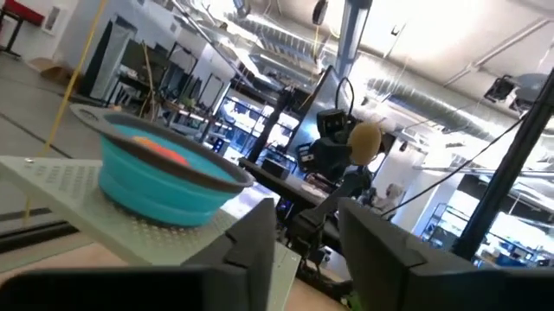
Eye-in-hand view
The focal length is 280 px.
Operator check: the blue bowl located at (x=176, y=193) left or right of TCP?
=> left
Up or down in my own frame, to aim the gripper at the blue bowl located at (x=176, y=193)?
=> down
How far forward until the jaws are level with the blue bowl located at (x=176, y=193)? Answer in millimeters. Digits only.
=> 155
